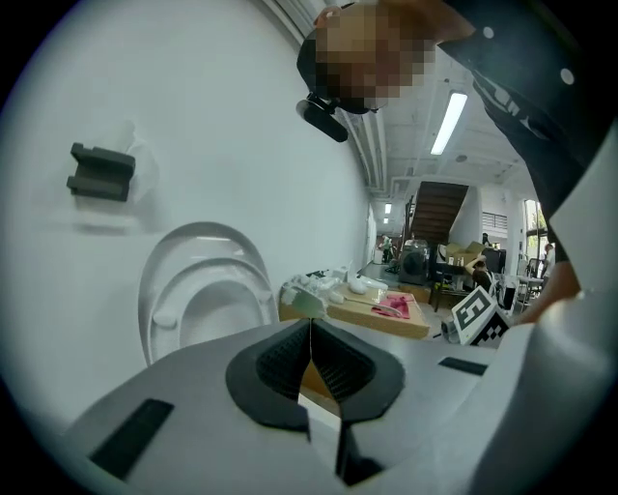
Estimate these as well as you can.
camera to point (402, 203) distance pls 402.7 cm
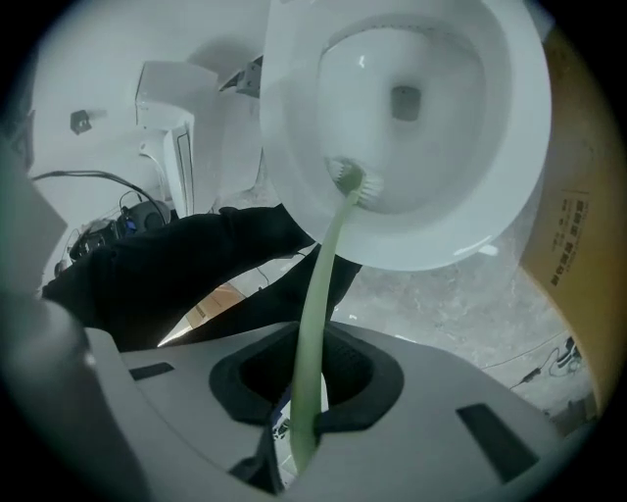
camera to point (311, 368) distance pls 8.3 cm
